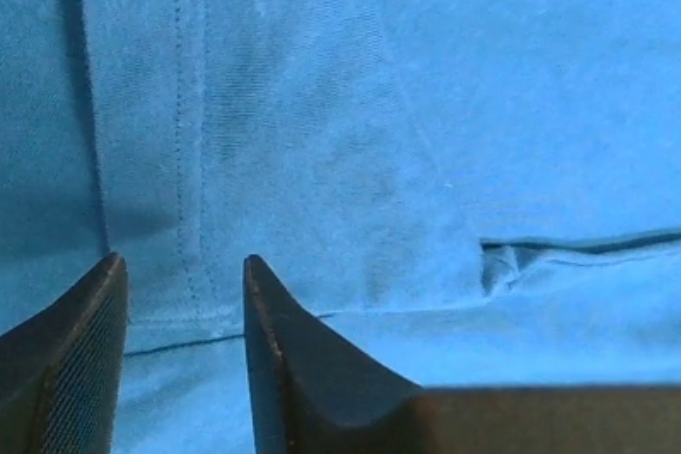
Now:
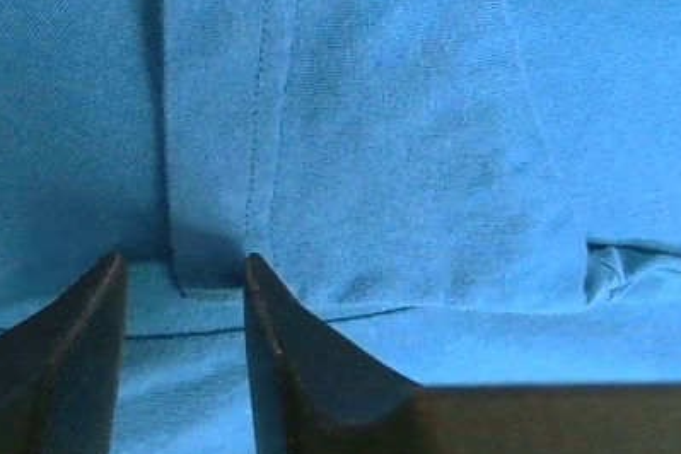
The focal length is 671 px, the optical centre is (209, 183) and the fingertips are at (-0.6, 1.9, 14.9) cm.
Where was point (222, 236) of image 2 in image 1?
[158, 263]
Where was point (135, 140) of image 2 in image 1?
[73, 182]
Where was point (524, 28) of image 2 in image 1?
[407, 61]
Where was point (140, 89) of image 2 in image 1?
[75, 137]
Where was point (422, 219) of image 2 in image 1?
[334, 234]
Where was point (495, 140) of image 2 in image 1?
[389, 160]
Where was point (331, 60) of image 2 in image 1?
[240, 101]
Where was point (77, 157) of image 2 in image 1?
[22, 201]
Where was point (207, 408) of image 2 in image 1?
[156, 421]
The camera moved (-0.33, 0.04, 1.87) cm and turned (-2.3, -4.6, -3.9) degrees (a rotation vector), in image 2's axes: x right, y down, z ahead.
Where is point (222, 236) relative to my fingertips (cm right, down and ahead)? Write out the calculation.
In image 1: (158, 263)
Lens distortion: small
Corrected for the turn = (158, 263) rotated by (2.3, 4.6, 3.9) degrees = (208, 234)
Shift in x = 208 - 222 = -14 px
Pixels from centre = 208 - 209 = -1 px
Depth = (focal length · move right - pixels from centre · move ahead) / shift = (671 · (-0.33) - (-1) · 1.87) / (-14) = (-221.43 - (-1.87)) / (-14) = -219.56 / (-14) = 15.7 cm
Right of the camera = (x - centre x) · depth / focal length = (222 - 209) · 15.7 / 671 = 0.3 cm
Down from the camera = (y - centre y) · depth / focal length = (236 - 183) · 15.7 / 671 = 1.2 cm
From the fingertips = (right, down, depth) - fingertips = (0.3, 1.2, 15.7) - (-0.6, 1.9, 14.9) = (0.9, -0.7, 0.8) cm
Between the fingers? maybe
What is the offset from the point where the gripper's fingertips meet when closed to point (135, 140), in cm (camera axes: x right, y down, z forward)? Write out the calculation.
In image 1: (73, 182)
Lens distortion: small
Corrected for the turn = (73, 182) rotated by (2.3, 4.6, 3.9) degrees = (129, 148)
Shift in y = 148 - 140 = 8 px, too small to triangulate
Depth by eye ≈ 13.5 cm
Right of the camera = (x - centre x) · depth / focal length = (135 - 209) · 13.5 / 671 = -1.5 cm
Down from the camera = (y - centre y) · depth / focal length = (140 - 183) · 13.5 / 671 = -0.9 cm
From the fingertips = (right, down, depth) - fingertips = (-1.5, -0.9, 13.5) - (-0.6, 1.9, 14.9) = (-0.9, -2.8, -1.4) cm
Between the fingers? no
